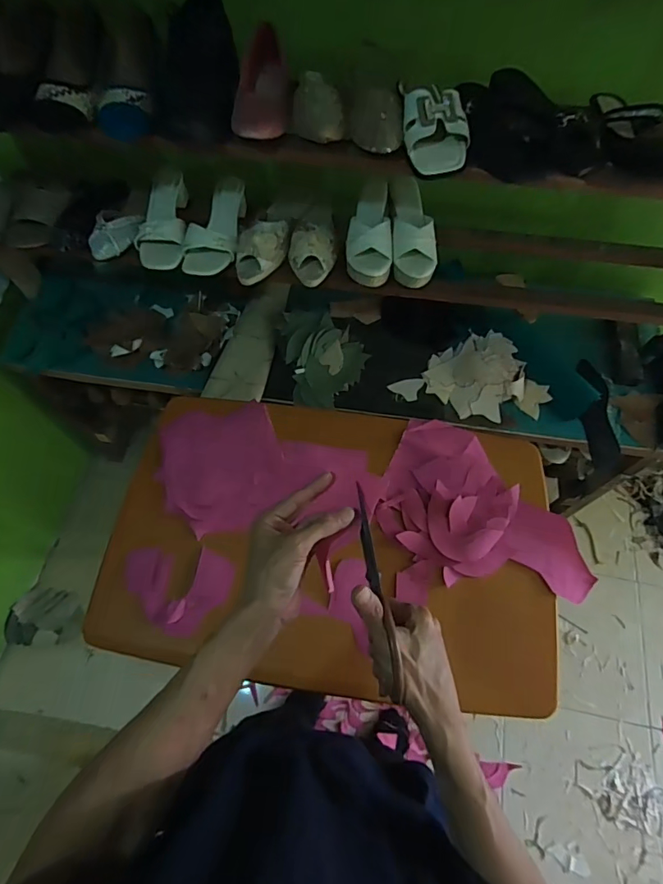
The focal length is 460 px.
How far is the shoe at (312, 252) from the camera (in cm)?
87.9
